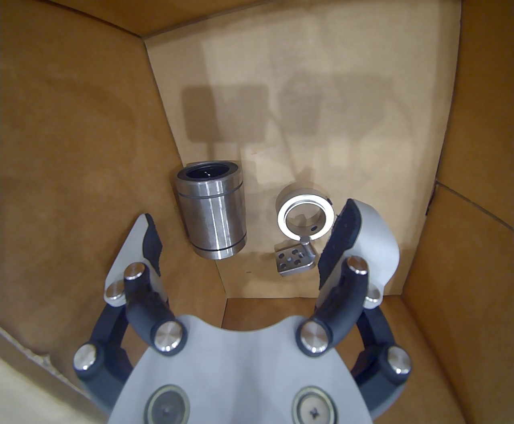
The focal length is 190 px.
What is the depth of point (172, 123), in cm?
16.0
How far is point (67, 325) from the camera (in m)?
0.071
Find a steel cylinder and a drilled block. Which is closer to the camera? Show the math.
Steel cylinder: at (211, 209), depth ≈ 13.4 cm
Drilled block: at (291, 261), depth ≈ 19.2 cm
Depths: 13.4 < 19.2
Answer: steel cylinder
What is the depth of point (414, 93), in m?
0.127
